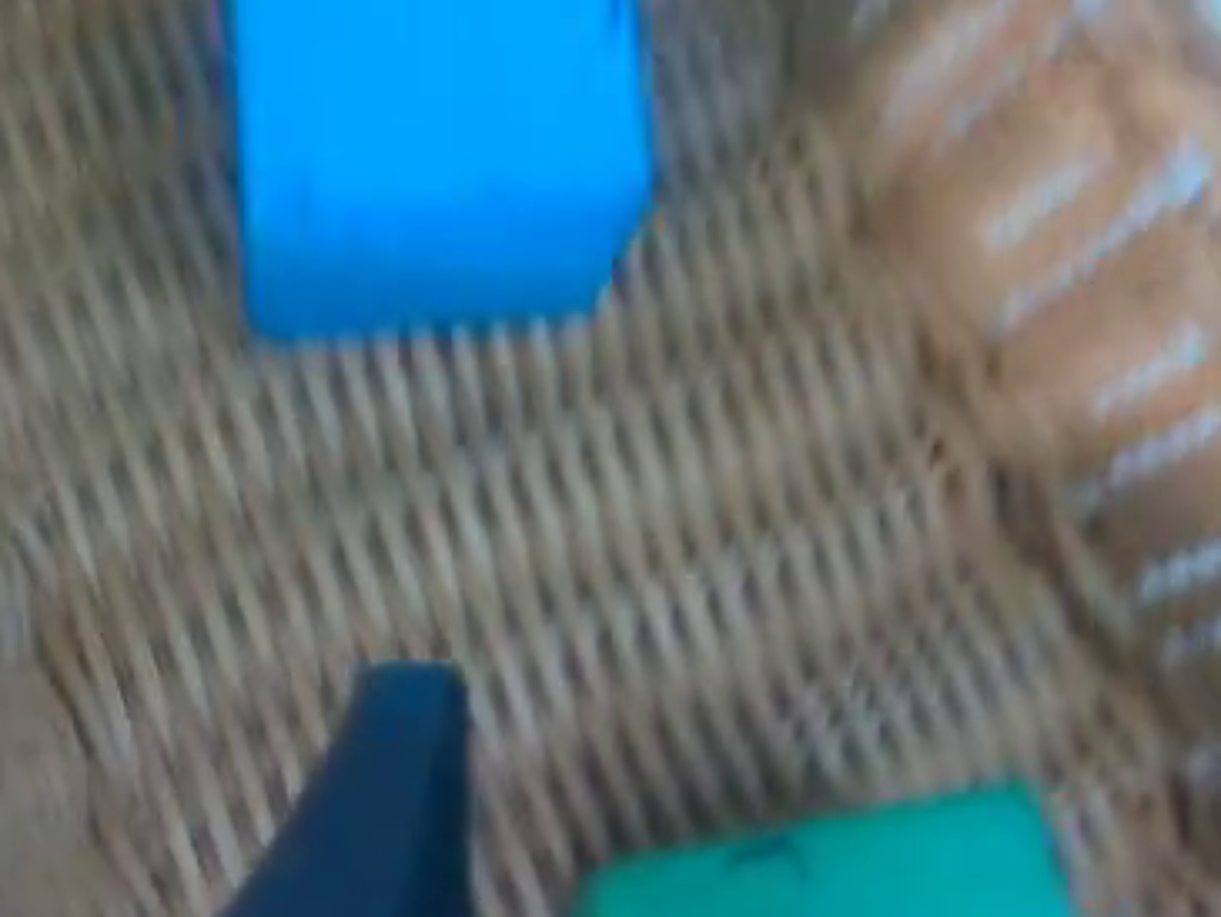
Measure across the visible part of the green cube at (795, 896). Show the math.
Physical size ≈ 5.3 cm
Endpoints: (583, 896), (1068, 896)
Size in the image = 1068 − 583 = 485 px
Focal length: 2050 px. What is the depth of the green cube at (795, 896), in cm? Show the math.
Depth = focal length × physical size ÷ size in the image = 2050 × 5.3 ÷ 485 = 22.4 cm
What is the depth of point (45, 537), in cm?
27.9
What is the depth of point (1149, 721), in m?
0.286
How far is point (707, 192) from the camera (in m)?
0.304
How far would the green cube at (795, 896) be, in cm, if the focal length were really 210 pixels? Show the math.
Depth = focal length × physical size ÷ size in the image = 210 × 5.3 ÷ 485 = 2.3 cm
